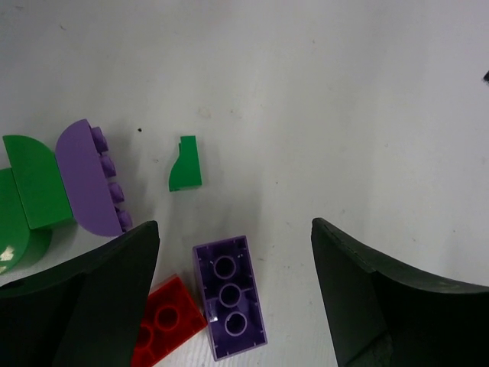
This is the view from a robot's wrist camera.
Estimate the purple brick near (223, 261)'s real width, not how big it looks in the image. (Unit: metres) -> About 0.031 m
Estimate the physical length of the purple brick near (223, 261) from the picture. (Unit: metres) -> About 0.063 m
How far is the green lego near (186, 171) located from the purple brick near (223, 261) in metres? -> About 0.058 m
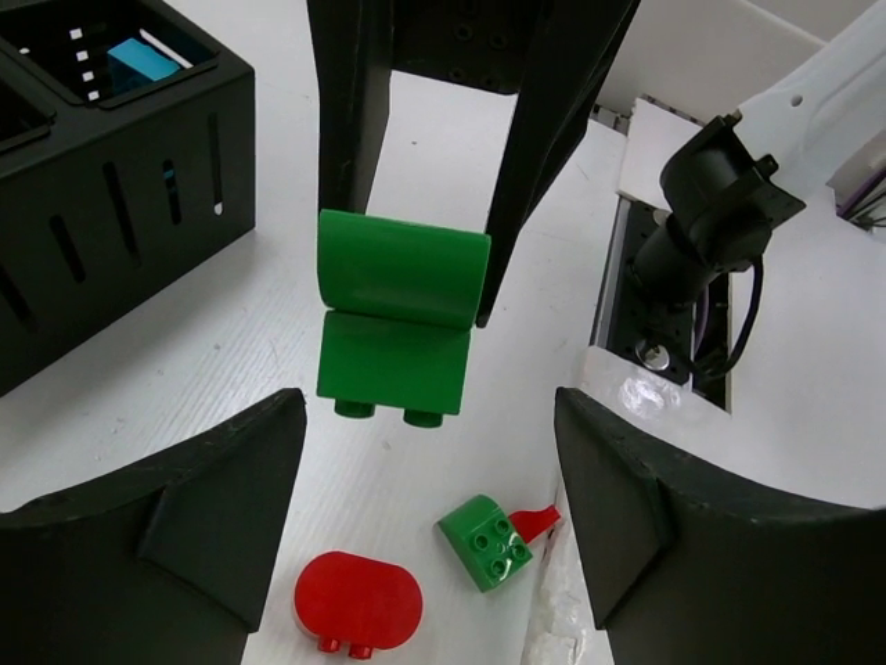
Estimate the green lego near (478, 529)'s real width, not how big it looks in the image. (Unit: metres) -> About 0.036 m
How far is the green lego near (478, 529) located from the red oval lego near (357, 601) in metres? -> About 0.079 m
